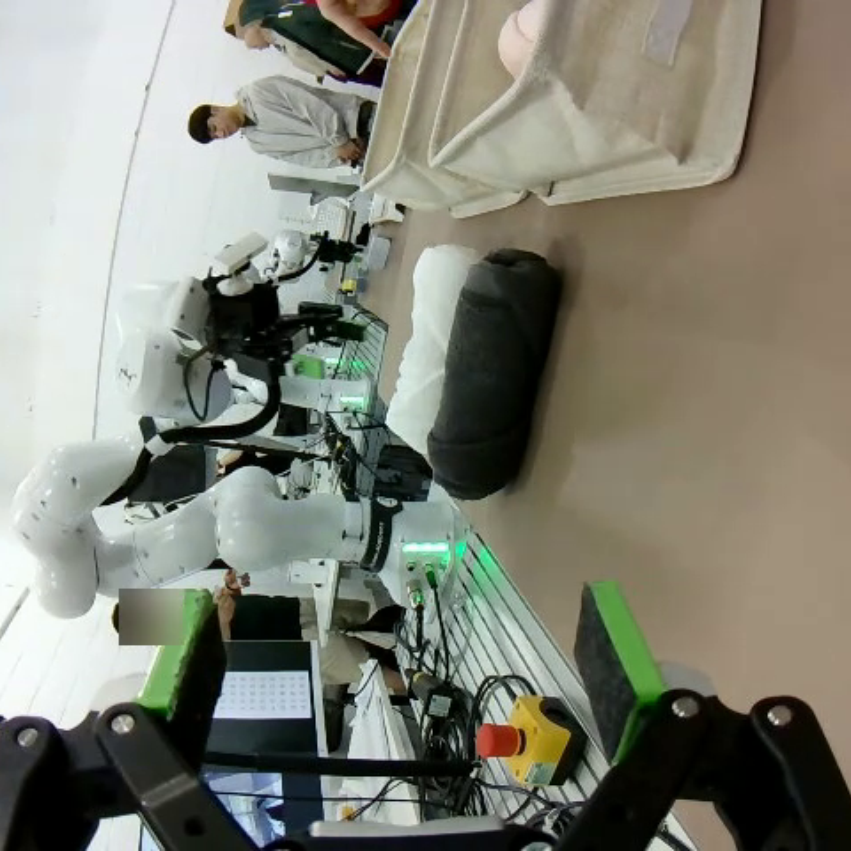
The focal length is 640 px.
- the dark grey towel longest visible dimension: 8.4 inches.
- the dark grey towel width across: 3.0 inches.
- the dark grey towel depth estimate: 19.1 inches.
